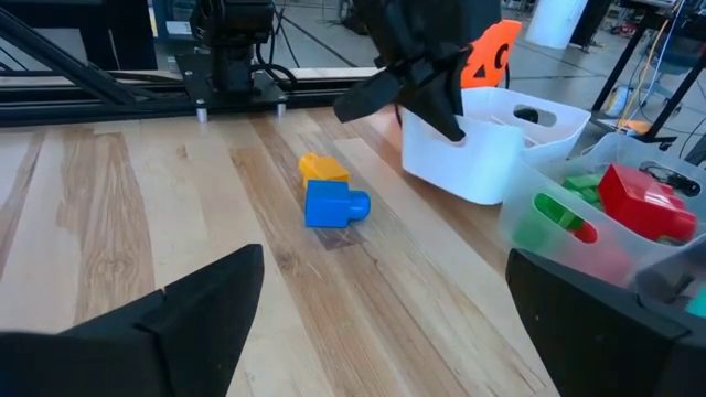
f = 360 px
[request] Which is the far one, point (678,139) or point (500,85)?
[reply] Point (678,139)
[request] For this image, determine the depth of point (276,236). I need it in metres.
[reply] ~0.313 m
[request] how far is point (149,318) from point (276,236) in real life
I need it in metres.
[reply] ~0.253 m
[request] I want to know how far point (109,159) is from the camera. I need it in metres.
[reply] ~0.368 m
[request] Looking at this photo, what's the depth of point (149,318), in metres?
[reply] ~0.062 m
